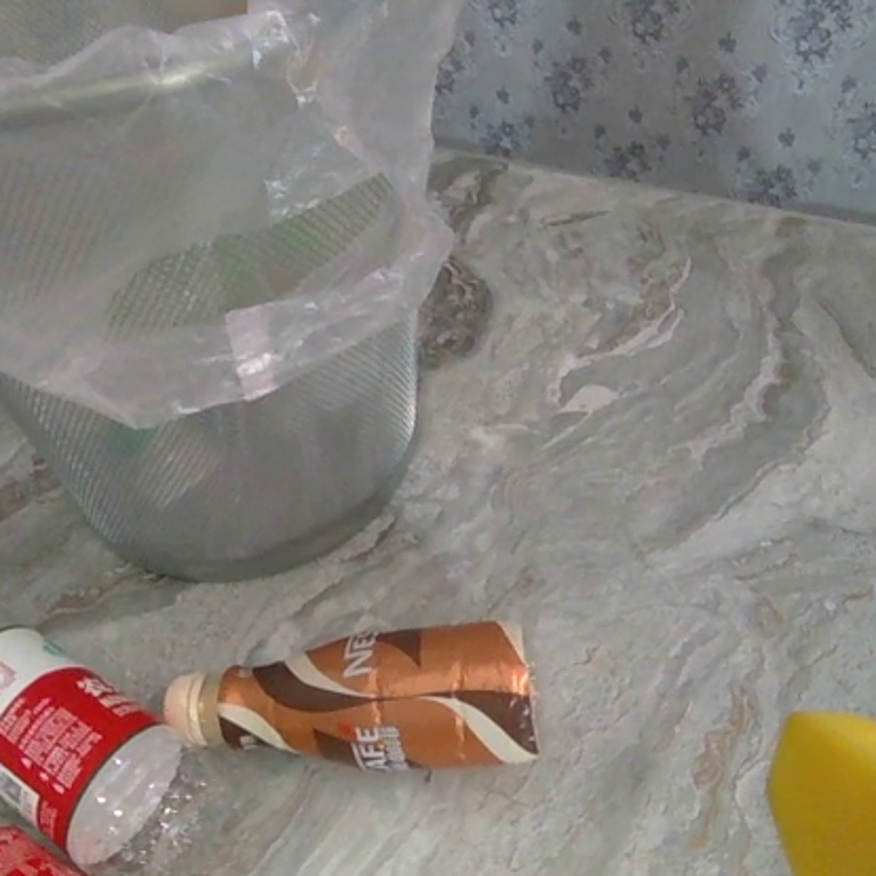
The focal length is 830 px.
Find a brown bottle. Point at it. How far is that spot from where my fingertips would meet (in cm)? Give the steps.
Where the fingertips would meet: at (355, 760), depth ≈ 9.3 cm
Brown bottle: at (433, 695), depth ≈ 32.8 cm
Ahead = object depth - fingertip depth = 32.8 - 9.3 = 23.5 cm
Right of the fingertips ≈ 3.4 cm
Down from the fingertips ≈ 6.3 cm
Straight-line distance = √(ahead² + right² + down²) = √(23.5² + 3.4² + 6.3²) = 24.6 cm
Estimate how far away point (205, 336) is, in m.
0.30
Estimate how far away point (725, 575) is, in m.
0.41
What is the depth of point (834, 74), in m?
0.58
